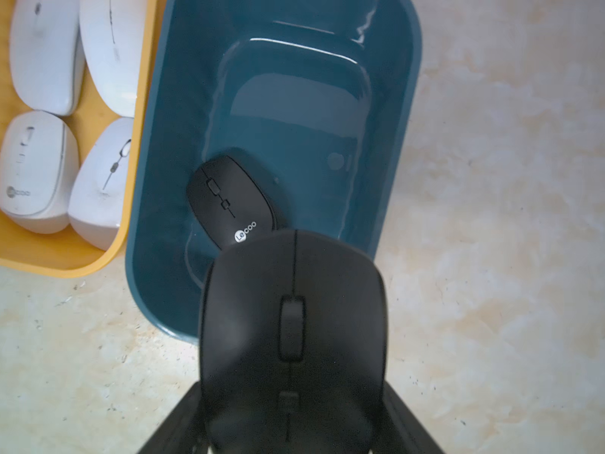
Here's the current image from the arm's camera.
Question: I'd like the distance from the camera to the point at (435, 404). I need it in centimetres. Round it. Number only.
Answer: 23

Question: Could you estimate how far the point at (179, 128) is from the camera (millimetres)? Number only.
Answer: 184

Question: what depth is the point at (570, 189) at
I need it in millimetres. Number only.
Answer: 227

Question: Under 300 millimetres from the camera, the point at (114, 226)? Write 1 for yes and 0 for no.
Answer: 1

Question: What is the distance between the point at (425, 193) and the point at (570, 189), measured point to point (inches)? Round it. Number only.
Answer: 5

